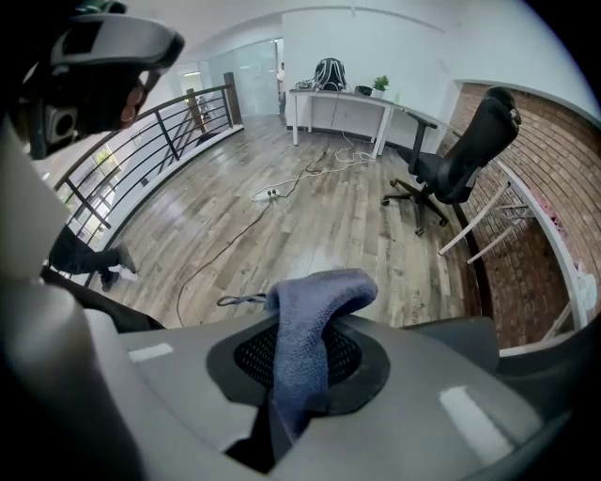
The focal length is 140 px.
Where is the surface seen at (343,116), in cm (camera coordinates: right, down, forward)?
(64.1, -198.5, 180.1)

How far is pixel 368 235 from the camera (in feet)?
3.064

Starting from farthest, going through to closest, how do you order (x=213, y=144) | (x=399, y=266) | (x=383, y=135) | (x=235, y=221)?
(x=213, y=144) → (x=383, y=135) → (x=235, y=221) → (x=399, y=266)

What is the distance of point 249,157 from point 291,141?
0.725 metres

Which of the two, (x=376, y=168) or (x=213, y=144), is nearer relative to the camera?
(x=376, y=168)

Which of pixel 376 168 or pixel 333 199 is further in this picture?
pixel 376 168

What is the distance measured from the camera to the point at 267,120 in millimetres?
2842

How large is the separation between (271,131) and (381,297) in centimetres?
303.1

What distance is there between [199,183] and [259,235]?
1157mm

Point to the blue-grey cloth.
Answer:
(315, 310)

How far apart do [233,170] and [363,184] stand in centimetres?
143.8

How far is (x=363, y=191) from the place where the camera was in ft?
3.961

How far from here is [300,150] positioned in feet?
5.550

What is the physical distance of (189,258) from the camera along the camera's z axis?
2.741 feet

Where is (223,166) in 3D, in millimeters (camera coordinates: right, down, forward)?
(-1007, -938, 1535)

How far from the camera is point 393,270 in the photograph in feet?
2.575

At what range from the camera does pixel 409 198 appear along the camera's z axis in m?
0.963

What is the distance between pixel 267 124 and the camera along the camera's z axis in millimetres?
2609
